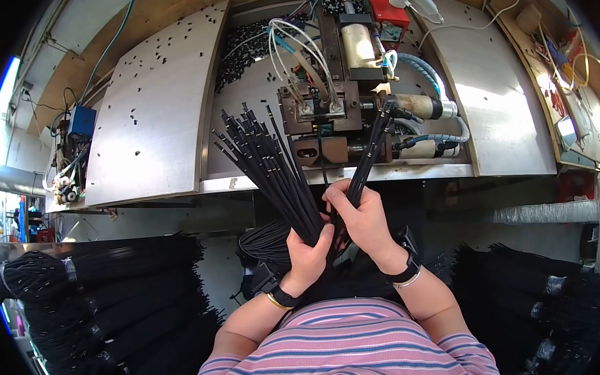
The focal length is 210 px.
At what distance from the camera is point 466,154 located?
0.330 metres

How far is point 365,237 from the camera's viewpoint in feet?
0.861

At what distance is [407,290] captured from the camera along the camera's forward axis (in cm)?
28.0

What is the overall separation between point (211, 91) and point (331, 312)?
50.9 centimetres

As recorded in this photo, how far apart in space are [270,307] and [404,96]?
1.328 ft

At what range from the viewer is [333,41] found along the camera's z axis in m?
0.301

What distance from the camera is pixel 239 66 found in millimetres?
492

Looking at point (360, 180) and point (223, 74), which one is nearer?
point (360, 180)

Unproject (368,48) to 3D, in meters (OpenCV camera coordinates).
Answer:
(0.103, -0.218, 0.265)

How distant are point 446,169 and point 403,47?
1.293 feet

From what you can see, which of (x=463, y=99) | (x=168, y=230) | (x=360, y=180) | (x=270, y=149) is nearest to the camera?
(x=270, y=149)

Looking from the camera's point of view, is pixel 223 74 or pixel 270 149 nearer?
pixel 270 149

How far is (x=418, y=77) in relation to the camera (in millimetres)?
420

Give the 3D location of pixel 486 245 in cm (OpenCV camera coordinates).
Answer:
(110.1, 33.0, 85.5)

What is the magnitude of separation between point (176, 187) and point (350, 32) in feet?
1.319

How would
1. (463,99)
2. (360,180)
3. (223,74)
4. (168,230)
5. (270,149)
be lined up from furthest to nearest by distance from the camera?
(168,230) > (223,74) > (463,99) > (360,180) > (270,149)

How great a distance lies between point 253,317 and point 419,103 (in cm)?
43.9

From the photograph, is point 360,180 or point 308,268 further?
point 308,268

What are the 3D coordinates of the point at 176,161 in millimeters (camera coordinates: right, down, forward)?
(-239, -52, 359)

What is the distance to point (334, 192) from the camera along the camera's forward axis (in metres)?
0.279

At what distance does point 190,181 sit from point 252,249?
22.6 cm

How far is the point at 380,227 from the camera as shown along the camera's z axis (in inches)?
10.53

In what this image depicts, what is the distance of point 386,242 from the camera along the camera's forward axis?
0.267m
